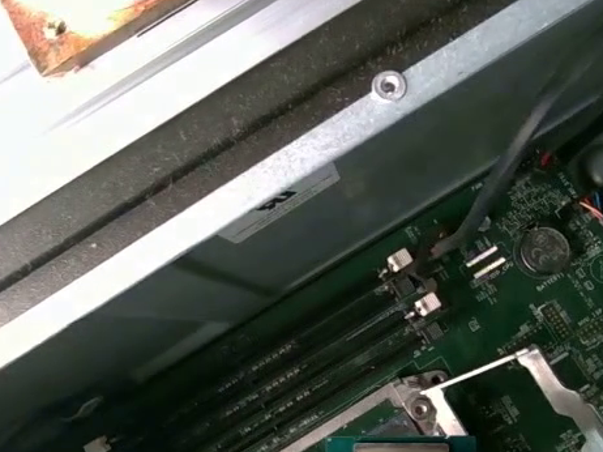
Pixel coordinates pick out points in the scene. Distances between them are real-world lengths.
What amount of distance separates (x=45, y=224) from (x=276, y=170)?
0.035m

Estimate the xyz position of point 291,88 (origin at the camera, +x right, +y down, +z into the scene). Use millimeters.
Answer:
(-1, -20, 78)

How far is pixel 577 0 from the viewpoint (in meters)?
0.075

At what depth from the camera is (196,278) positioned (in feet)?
0.450

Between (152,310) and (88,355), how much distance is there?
0.034 m

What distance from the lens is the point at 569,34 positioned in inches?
4.82

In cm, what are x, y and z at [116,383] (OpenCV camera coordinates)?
(-7.7, 6.6, 21.8)

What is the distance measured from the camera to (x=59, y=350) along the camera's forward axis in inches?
5.68

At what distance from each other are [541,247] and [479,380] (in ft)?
0.199

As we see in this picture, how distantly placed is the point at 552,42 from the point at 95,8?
0.235 metres

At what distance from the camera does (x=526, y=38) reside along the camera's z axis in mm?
76

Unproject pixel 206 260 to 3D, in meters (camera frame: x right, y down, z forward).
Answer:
(-0.023, 0.009, 0.128)

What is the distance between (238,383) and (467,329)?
100mm

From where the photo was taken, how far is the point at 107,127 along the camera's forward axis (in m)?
0.276

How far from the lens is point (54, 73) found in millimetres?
280

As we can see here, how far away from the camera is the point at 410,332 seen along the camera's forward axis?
0.211m

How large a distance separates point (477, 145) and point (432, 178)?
1.9 cm

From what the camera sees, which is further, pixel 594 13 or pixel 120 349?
pixel 120 349

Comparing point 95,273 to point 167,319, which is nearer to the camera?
point 95,273

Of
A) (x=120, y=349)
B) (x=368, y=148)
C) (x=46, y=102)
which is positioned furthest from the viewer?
(x=46, y=102)

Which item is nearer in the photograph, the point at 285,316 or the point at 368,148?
the point at 368,148

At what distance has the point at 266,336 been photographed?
22.0 cm

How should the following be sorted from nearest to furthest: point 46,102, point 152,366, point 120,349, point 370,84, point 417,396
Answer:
point 370,84 < point 120,349 < point 417,396 < point 152,366 < point 46,102
